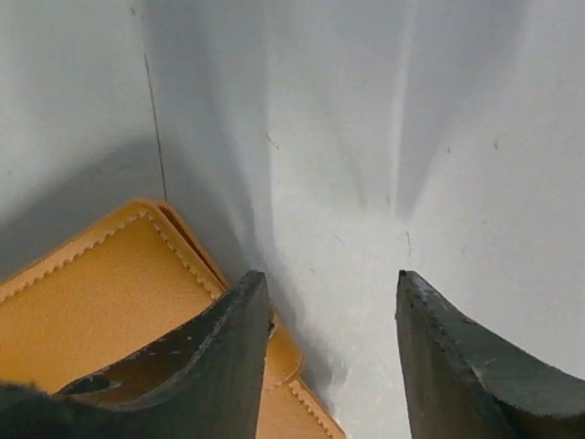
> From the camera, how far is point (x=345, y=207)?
15.3 cm
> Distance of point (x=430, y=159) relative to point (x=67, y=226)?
9.7 cm
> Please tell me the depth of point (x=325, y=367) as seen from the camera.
17.8 cm
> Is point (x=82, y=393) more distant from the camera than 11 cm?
no
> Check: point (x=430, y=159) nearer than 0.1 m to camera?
no
